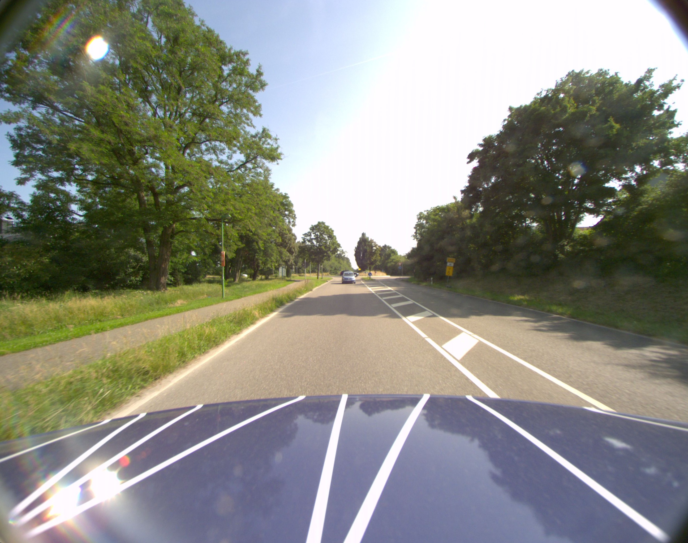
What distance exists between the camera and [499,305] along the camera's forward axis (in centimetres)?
1190

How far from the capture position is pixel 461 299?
1458cm

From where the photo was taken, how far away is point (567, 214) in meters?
14.8

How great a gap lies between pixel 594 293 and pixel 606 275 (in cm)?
211

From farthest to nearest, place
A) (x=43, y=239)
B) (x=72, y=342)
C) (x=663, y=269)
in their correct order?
(x=43, y=239) → (x=663, y=269) → (x=72, y=342)

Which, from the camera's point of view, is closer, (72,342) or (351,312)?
(72,342)

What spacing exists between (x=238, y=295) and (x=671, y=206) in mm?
22876

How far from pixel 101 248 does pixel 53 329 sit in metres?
15.2

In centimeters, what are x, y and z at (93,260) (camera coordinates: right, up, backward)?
(-1838, 98, -1759)

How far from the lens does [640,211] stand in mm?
10551

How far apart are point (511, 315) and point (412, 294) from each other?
7829 millimetres

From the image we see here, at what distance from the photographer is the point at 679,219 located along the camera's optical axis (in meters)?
9.26

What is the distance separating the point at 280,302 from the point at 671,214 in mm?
16326

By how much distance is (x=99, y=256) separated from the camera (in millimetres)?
17967

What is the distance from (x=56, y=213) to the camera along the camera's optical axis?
1824 cm

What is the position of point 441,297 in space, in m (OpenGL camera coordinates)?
(6.19, -1.47, -15.58)

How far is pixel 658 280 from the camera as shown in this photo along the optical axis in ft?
32.6

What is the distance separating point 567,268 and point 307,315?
1620 centimetres

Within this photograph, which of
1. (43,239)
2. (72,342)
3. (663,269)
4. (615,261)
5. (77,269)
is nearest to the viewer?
(72,342)

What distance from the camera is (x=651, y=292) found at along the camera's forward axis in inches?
374

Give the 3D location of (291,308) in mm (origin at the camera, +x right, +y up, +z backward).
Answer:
(-2533, -1610, -11394)

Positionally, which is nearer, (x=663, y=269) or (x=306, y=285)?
(x=663, y=269)

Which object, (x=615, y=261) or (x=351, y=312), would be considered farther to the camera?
(x=615, y=261)
